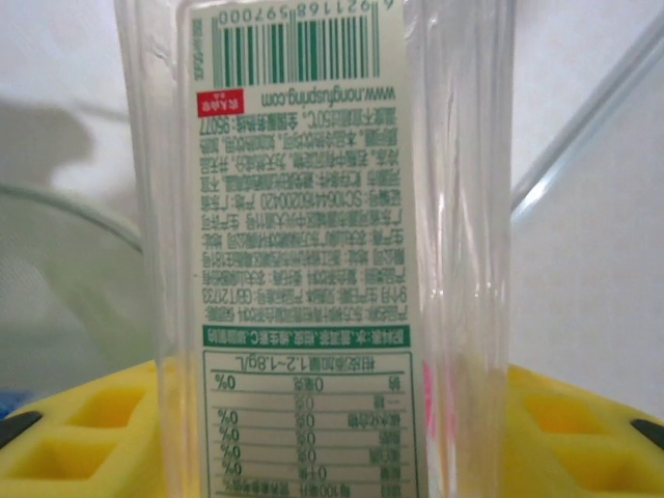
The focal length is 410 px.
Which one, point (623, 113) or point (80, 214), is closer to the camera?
point (80, 214)

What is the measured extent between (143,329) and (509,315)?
26.68 inches

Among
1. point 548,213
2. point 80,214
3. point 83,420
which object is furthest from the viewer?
point 548,213

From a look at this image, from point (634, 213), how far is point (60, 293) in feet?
2.52

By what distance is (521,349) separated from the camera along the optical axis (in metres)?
0.76

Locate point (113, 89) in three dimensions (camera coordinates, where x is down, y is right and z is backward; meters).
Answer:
(-0.134, -0.185, -0.343)

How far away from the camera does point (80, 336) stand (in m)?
0.31

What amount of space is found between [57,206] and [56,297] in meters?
0.07

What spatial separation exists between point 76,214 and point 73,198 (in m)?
0.01

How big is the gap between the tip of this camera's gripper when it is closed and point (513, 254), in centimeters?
77.7

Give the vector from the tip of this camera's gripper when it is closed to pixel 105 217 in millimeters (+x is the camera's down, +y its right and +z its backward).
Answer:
(-51, -164, -198)

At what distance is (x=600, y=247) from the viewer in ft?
2.20

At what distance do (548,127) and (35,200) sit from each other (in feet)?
2.29

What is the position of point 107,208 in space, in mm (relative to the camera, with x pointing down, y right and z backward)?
(-41, -231, -418)

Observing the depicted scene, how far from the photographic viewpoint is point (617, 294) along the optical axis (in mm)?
646

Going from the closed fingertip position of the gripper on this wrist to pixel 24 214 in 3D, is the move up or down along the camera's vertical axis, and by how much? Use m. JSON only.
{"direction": "up", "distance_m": 0.053}

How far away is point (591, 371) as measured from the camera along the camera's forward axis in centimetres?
66.4

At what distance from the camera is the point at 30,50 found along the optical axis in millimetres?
302

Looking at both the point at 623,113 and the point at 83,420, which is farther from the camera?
the point at 623,113

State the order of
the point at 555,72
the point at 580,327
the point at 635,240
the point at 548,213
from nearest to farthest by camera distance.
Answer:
the point at 555,72, the point at 635,240, the point at 580,327, the point at 548,213

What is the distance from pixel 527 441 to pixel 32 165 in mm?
431

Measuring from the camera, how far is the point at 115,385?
7.7cm

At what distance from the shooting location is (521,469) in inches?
2.35

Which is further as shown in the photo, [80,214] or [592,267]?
[592,267]

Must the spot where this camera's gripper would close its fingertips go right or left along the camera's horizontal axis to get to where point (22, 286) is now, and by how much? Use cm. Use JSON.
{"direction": "left", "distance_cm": 23.5}

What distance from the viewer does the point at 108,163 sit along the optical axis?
38.5 cm

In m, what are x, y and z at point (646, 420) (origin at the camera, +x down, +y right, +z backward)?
(0.027, 0.050, -0.063)
